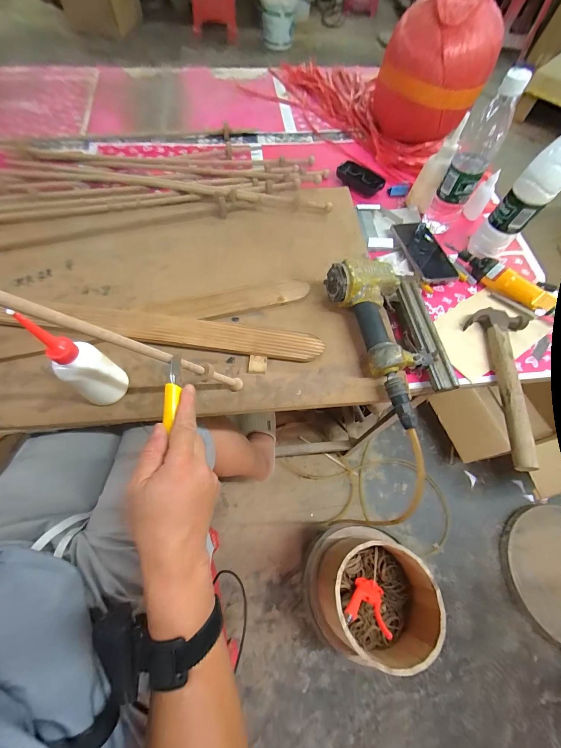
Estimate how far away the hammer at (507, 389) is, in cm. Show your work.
Opposite edges: (507, 313), (515, 469)
True size parallel to the image plane ≈ 24.8 cm
Apparent size = √((515 - 507)² + (469 - 313)²) = 156 px
Focal length ≈ 280 px
Distance = focal length · true size / apparent size = 280 · 24.8 / 156 = 44.5 cm
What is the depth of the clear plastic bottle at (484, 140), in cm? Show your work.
Opposite edges: (519, 65), (435, 233)
True size parallel to the image plane ≈ 33.4 cm
Apparent size = √((519 - 435)² + (233 - 65)²) = 188 px
Distance = focal length · true size / apparent size = 280 · 33.4 / 188 = 49.7 cm
